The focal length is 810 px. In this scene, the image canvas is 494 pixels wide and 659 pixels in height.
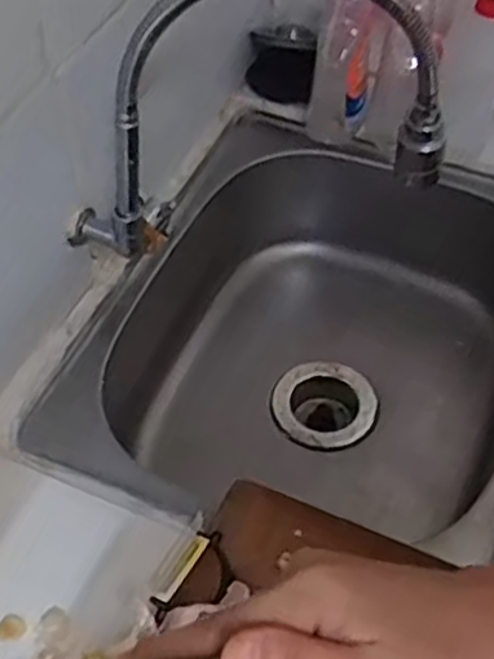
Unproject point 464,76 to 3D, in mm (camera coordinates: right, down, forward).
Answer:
(230, -263, 881)

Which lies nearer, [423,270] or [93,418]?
[93,418]

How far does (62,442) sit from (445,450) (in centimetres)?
36.9

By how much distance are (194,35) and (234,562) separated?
60.4cm

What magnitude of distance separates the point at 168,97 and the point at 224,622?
71.9 centimetres

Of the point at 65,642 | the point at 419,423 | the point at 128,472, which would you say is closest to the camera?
the point at 65,642

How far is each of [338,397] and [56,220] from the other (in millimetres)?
347

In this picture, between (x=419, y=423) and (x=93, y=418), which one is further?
(x=419, y=423)

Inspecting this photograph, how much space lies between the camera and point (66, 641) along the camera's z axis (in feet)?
1.75

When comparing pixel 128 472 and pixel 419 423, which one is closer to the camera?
pixel 128 472

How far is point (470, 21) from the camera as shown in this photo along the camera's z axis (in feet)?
2.69

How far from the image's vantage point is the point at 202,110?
0.92 metres

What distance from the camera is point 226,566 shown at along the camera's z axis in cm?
53.6

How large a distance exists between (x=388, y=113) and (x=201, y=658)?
702 millimetres

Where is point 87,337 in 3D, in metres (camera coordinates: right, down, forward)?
(-0.138, 0.009, 0.709)

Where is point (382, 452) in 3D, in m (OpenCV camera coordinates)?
(0.133, 0.123, 0.785)

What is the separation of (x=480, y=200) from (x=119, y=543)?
0.50 meters

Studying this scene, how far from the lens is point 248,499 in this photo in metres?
0.56

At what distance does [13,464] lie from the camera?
2.064 feet

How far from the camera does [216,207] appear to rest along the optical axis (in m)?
0.90

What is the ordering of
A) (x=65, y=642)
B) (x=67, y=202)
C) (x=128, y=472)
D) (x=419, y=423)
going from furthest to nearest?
(x=419, y=423) > (x=67, y=202) > (x=128, y=472) > (x=65, y=642)

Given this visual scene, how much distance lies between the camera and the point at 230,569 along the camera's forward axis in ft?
1.76

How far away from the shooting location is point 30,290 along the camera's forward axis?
2.419ft
